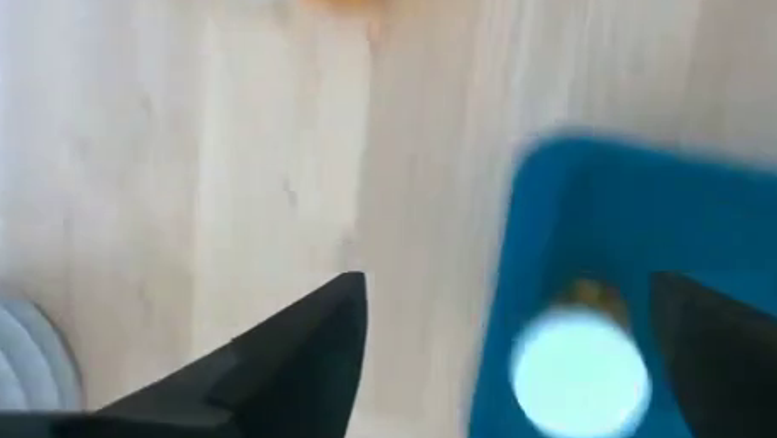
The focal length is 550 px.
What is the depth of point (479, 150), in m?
0.247
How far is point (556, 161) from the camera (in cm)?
23.9
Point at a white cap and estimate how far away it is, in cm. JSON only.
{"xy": [580, 377], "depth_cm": 17.9}
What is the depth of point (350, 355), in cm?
9.5
